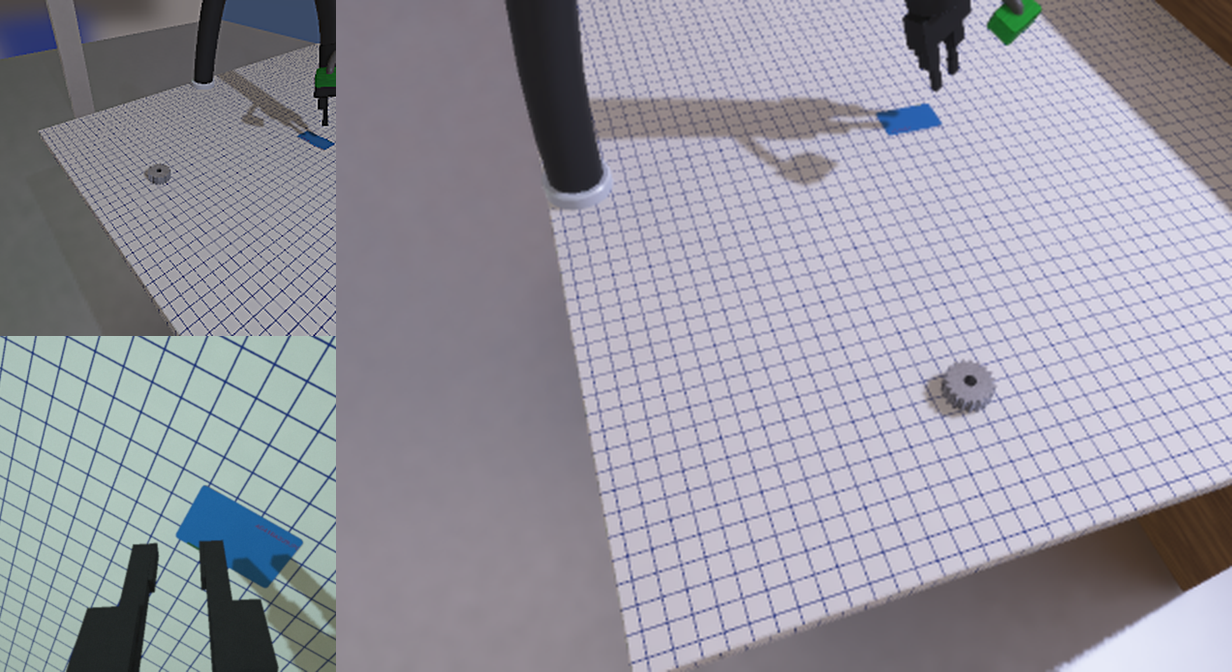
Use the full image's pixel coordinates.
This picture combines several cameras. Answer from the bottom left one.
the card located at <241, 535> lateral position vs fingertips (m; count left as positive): -0.046
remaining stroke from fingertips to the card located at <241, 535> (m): 0.054
